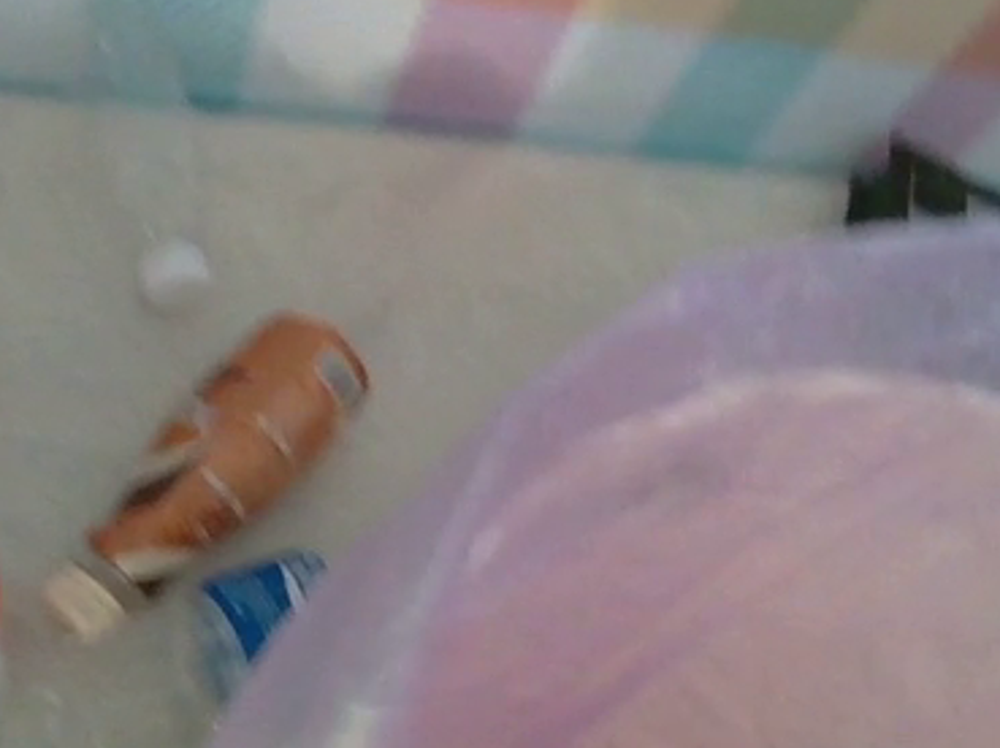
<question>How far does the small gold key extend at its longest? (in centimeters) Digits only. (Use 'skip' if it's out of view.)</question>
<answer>skip</answer>
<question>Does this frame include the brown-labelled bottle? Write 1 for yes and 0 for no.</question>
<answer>1</answer>
